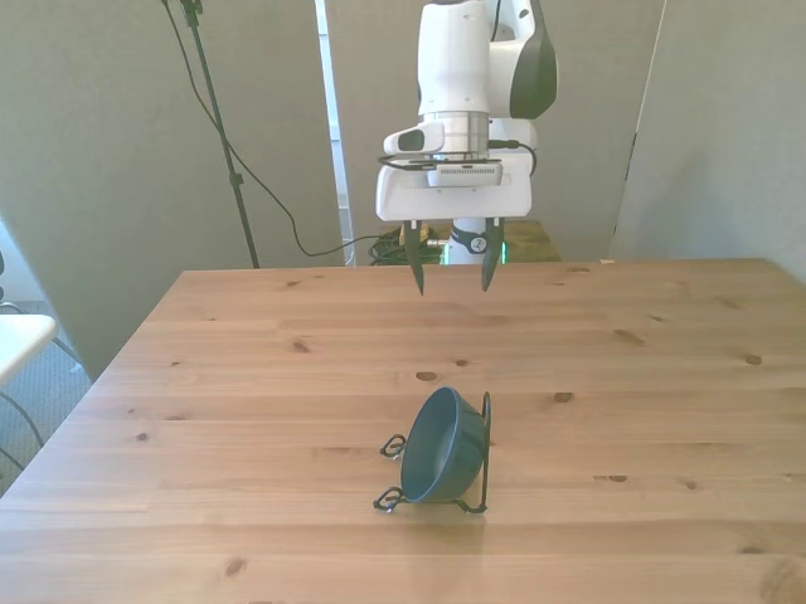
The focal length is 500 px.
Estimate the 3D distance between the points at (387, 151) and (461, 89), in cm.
10.9
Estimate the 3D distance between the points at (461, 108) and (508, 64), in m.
0.112
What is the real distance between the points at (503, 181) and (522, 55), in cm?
15.7
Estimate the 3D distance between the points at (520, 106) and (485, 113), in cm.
8.2
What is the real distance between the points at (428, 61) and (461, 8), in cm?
6.3
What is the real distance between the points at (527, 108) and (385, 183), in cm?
21.4
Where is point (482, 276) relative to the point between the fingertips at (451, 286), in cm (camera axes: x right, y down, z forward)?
4.1, -1.3, -0.7
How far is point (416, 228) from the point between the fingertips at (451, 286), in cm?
9.4
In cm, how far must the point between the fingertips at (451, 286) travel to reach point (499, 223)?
10.3
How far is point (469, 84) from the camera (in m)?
0.569
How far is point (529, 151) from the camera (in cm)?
63.2
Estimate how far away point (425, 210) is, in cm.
62.0
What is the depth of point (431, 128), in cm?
57.9
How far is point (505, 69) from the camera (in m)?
0.623
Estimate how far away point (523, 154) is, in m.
0.631
